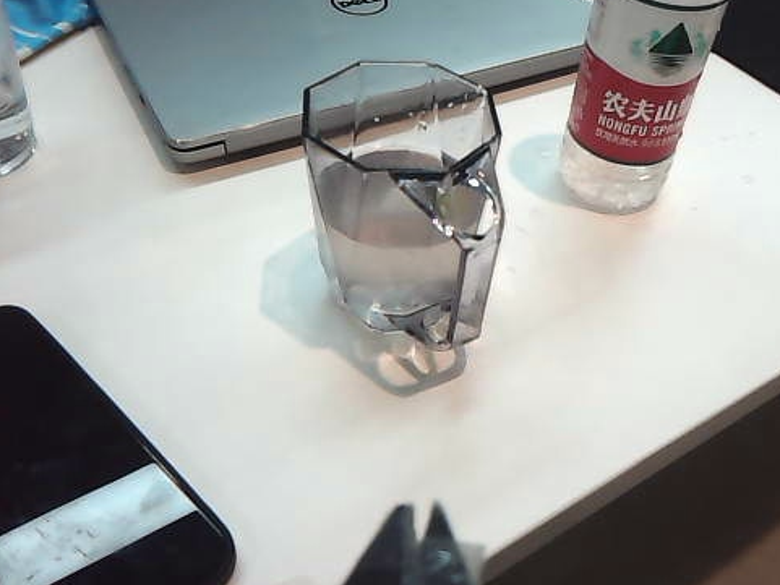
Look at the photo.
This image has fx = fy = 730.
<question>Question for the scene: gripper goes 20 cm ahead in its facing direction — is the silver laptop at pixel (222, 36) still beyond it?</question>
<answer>Yes.</answer>
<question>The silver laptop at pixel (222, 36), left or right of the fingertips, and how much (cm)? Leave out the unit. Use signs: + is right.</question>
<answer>-16.6</answer>
